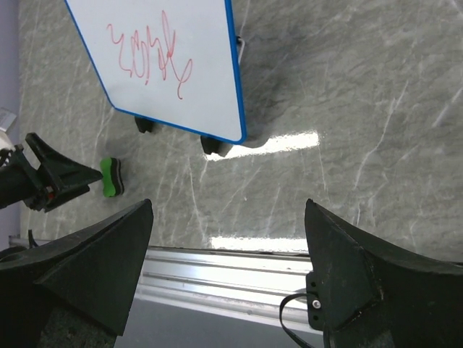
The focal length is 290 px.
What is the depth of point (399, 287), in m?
0.07
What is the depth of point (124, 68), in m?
0.43
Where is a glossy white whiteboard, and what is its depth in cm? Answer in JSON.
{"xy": [164, 54], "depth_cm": 36.5}
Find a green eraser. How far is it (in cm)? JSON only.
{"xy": [113, 186], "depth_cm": 52.3}
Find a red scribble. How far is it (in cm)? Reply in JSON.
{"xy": [140, 47], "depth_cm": 38.3}
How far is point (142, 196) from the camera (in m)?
0.51
